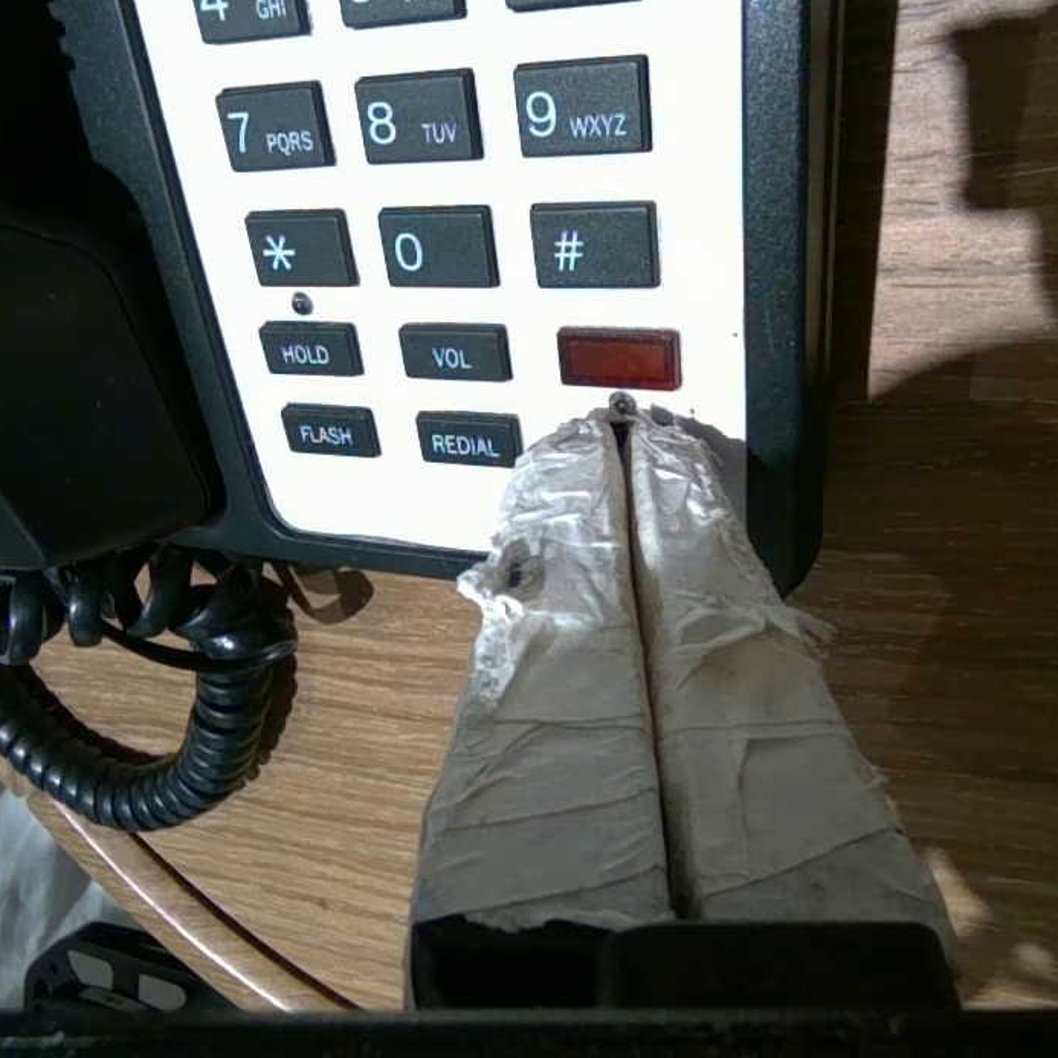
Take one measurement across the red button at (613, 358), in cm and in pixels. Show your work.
Physical span ≈ 1.4 cm
Endpoints: (559, 357), (679, 360)
Span in pixels = sqrt((679 - 559)^2 + (360 - 357)^2) = 120 px
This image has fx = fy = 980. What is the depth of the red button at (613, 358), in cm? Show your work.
Depth = focal length * physical span / span in pixels = 980 * 1.4 / 120 = 11.4 cm
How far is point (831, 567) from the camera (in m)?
0.151
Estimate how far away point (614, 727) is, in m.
0.077
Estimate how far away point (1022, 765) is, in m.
0.150
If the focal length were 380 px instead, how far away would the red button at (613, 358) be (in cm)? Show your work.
Depth = focal length * physical span / span in pixels = 380 * 1.4 / 120 = 4.4 cm
